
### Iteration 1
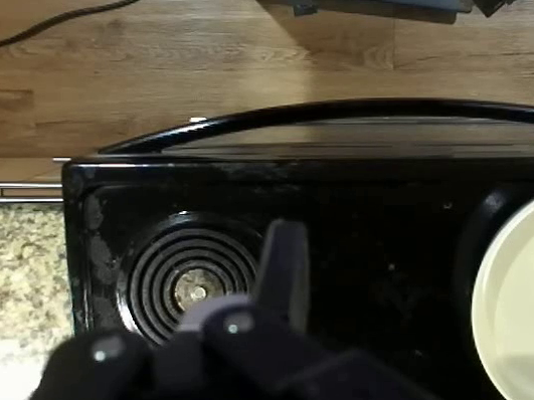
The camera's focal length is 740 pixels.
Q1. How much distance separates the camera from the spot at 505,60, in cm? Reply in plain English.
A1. About 162.0cm from the camera.


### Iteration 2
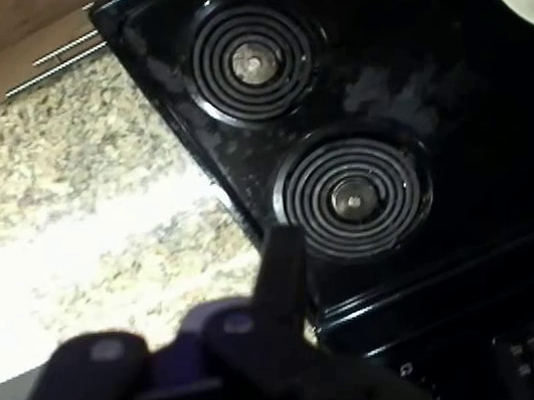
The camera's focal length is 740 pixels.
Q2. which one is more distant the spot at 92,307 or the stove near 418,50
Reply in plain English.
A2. The spot at 92,307 sits farther back.

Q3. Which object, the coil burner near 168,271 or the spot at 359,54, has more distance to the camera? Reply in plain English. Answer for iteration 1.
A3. The spot at 359,54 is further.

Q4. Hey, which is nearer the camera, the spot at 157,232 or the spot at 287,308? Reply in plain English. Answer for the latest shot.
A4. Should be the spot at 287,308.

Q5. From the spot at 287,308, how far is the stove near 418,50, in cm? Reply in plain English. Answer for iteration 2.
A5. Looks like 86.4cm.

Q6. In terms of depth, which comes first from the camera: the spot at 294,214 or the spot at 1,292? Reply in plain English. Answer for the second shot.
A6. That would be the spot at 294,214.

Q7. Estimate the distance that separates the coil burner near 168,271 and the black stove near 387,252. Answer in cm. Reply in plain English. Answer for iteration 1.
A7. Roughly 25.6cm in a straight line.

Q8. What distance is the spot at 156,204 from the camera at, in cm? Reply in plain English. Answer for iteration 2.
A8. I'd say 113.2cm.

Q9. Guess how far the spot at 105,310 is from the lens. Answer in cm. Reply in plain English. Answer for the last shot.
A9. Somewhere near 124.1cm.

